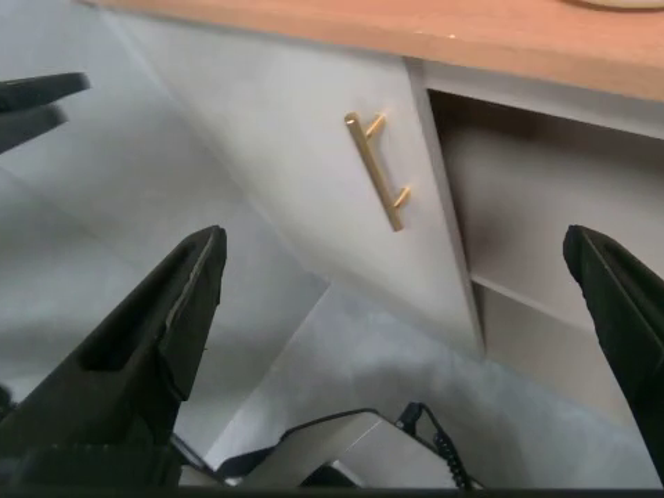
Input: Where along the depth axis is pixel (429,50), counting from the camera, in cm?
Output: approximately 24.5 cm
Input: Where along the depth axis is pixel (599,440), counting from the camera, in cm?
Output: approximately 78.0 cm
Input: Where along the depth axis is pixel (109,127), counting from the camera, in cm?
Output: approximately 62.1 cm
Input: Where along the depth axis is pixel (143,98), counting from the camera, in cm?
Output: approximately 63.7 cm
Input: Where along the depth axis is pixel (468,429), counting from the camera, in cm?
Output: approximately 86.6 cm
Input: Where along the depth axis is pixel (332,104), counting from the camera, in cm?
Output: approximately 38.2 cm
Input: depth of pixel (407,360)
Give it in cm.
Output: approximately 97.6 cm
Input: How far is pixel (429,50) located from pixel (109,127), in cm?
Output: approximately 51.5 cm
